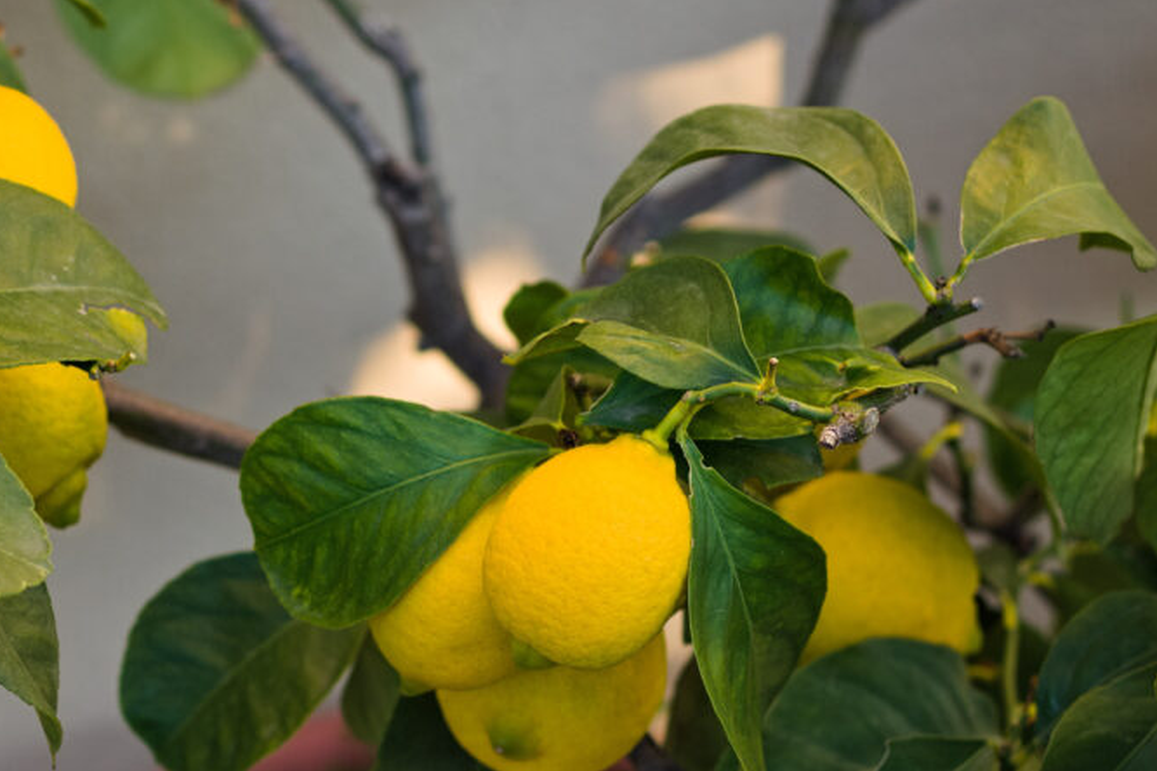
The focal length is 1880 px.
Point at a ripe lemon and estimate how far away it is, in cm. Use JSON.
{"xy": [558, 716], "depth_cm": 53.5}
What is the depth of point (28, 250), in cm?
52.9
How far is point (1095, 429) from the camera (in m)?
0.558
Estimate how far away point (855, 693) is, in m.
0.590
